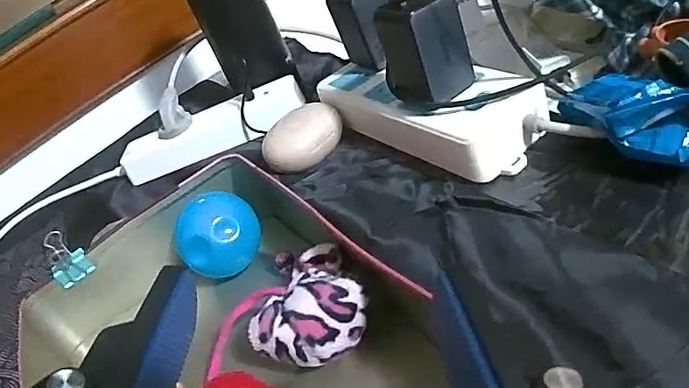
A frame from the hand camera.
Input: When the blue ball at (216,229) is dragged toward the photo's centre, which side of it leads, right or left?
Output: right
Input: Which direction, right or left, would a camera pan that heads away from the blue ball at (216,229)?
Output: right
